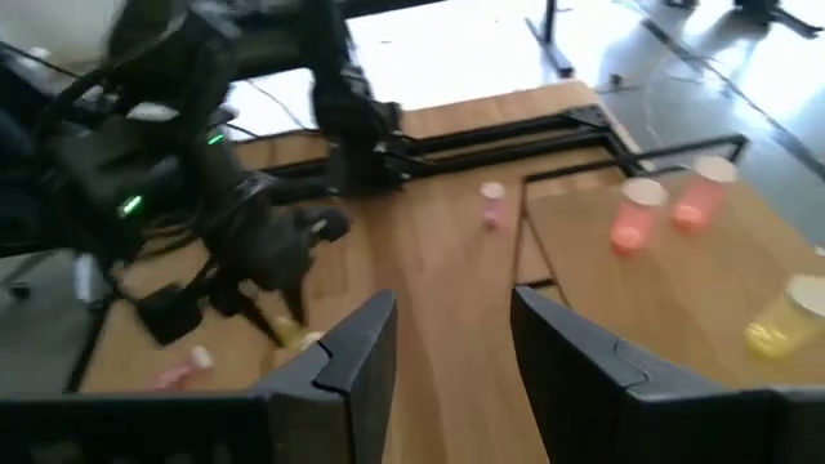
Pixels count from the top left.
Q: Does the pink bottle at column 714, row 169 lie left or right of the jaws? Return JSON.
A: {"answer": "right"}
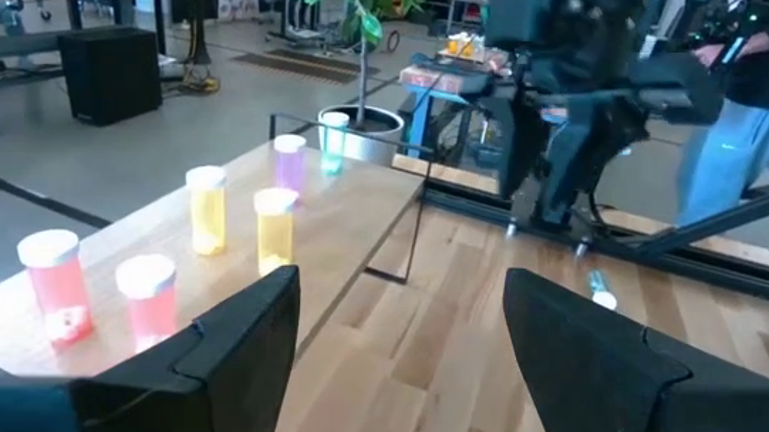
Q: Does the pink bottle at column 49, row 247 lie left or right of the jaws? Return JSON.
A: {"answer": "left"}
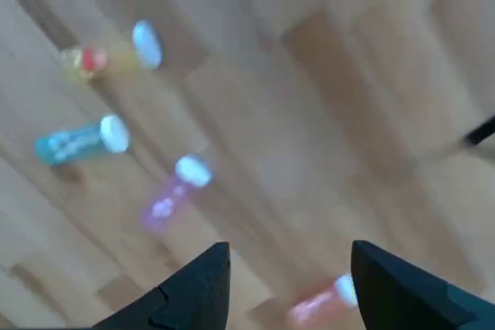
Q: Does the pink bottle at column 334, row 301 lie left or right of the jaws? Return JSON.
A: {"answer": "right"}
